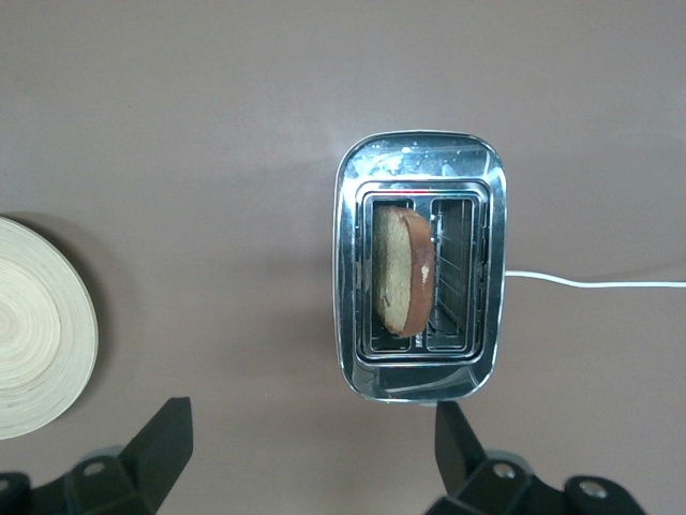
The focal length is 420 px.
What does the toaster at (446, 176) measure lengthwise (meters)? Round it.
About 0.25 m.
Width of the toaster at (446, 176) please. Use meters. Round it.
About 0.15 m.
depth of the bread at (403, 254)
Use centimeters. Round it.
About 33 cm.
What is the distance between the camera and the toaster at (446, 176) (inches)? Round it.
About 14 in.
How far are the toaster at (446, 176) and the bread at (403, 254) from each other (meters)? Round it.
About 0.08 m.
